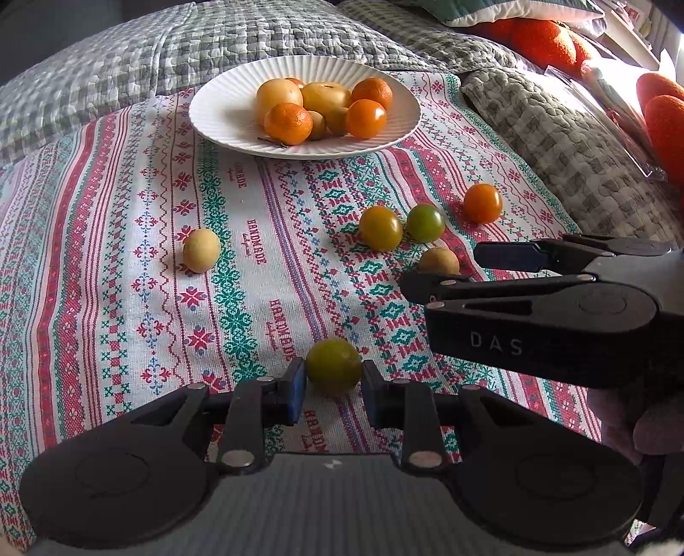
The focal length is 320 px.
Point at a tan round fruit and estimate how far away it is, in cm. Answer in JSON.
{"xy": [276, 91], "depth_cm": 22.8}
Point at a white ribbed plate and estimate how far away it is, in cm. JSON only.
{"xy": [222, 114], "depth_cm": 24.4}
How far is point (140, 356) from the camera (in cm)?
16.2
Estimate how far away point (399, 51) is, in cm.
33.4
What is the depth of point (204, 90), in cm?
24.8
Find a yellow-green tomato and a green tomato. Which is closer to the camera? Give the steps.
Yellow-green tomato: pixel (333, 362), depth ≈ 14.3 cm
Green tomato: pixel (426, 226), depth ≈ 21.0 cm
Depths: 14.3 < 21.0
Closer to the camera: yellow-green tomato
